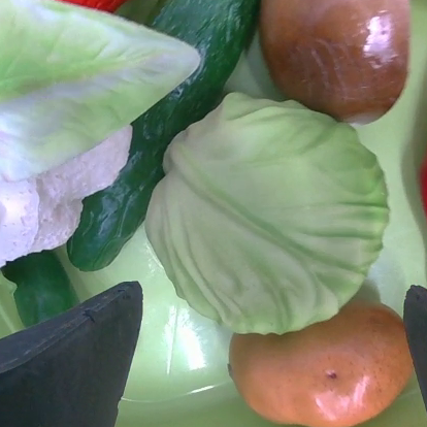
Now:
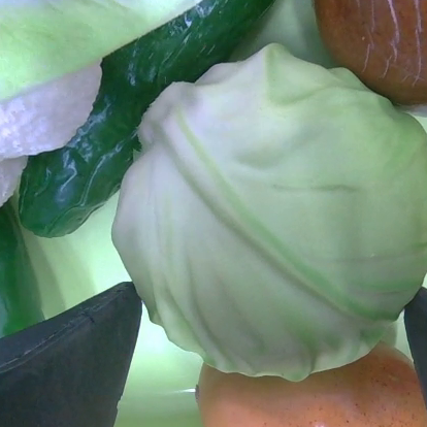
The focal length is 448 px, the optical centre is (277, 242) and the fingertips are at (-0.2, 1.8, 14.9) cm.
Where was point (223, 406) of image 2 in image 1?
[254, 375]
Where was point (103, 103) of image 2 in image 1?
[133, 152]
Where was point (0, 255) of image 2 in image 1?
[58, 291]
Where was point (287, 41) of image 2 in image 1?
[246, 89]
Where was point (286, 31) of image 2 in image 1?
[246, 84]
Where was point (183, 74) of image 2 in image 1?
[182, 125]
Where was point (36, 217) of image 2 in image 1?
[84, 253]
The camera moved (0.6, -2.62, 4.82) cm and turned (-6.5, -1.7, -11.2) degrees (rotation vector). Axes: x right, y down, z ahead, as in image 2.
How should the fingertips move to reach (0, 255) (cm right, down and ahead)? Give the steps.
Match in image 1: (58, 291)
Lens distortion: small
With the camera's turn undone = (58, 291) rotated by (6.5, 1.7, 11.2) degrees = (74, 198)
Shift in x = 74 - 0 = 74 px
Pixels from centre = 74 - 277 = -203 px
Depth = (focal length * move right - pixels from centre * move ahead) / shift = (448 * 0.6 - (-203) * 4.82) / 74 = (268.8 - (-978.46)) / 74 = 1247.26 / 74 = 16.9 cm
Right of the camera ≈ -10.6 cm
Down from the camera ≈ 0.5 cm
Offset = (right, down, depth) - fingertips = (-10.6, 0.5, 16.9) - (-0.2, 1.8, 14.9) = (-10.4, -1.3, 2.0) cm
Would closing now pinch that exact spot? no
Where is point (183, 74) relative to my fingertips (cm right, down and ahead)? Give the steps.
Match in image 1: (182, 125)
Lens distortion: small
With the camera's turn undone = (182, 125) rotated by (6.5, 1.7, 11.2) degrees = (223, 54)
Shift in x = 223 - 183 = 40 px
Pixels from centre = 223 - 277 = -54 px
Depth = (focal length * move right - pixels from centre * move ahead) / shift = (448 * 0.6 - (-54) * 4.82) / 40 = (268.8 - (-260.28)) / 40 = 529.08 / 40 = 13.2 cm
Right of the camera = (x - centre x) * depth / focal length = (183 - 277) * 13.2 / 448 = -2.8 cm
Down from the camera = (y - centre y) * depth / focal length = (74 - 242) * 13.2 / 448 = -5.0 cm
Offset = (right, down, depth) - fingertips = (-2.8, -5.0, 13.2) - (-0.2, 1.8, 14.9) = (-2.6, -6.8, -1.7) cm
Would closing now pinch that exact spot? no
